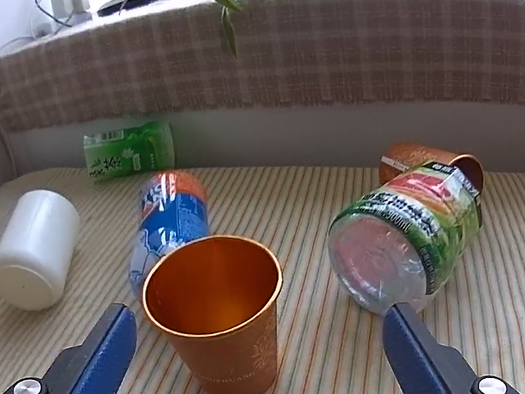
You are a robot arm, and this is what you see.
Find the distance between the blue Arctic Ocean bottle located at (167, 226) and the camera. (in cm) It's 27.9 cm away.
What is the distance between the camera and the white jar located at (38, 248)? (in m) 0.290 m, roughly.
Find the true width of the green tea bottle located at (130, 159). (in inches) 2.4 in or so.
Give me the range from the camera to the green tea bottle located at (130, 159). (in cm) It's about 47.3 cm away.
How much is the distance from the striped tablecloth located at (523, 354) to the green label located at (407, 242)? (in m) Approximately 0.121 m.
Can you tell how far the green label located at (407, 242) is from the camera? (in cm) Approximately 21.3 cm.
